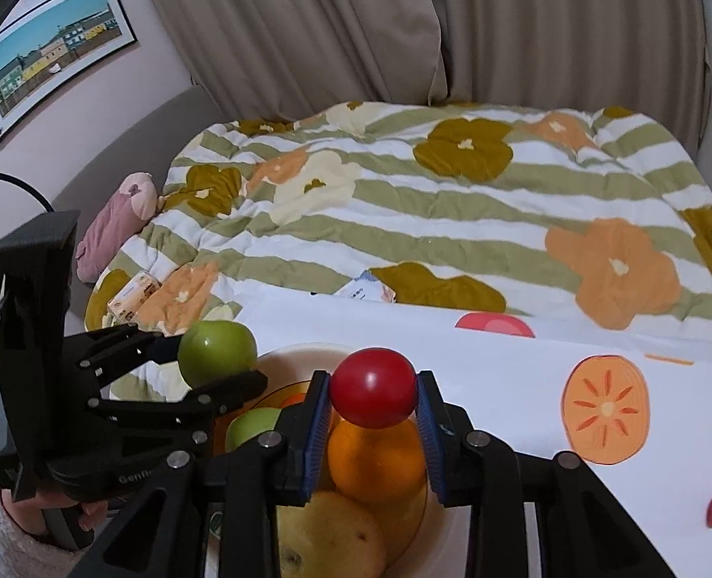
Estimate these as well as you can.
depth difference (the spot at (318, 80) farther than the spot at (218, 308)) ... 39.6 centimetres
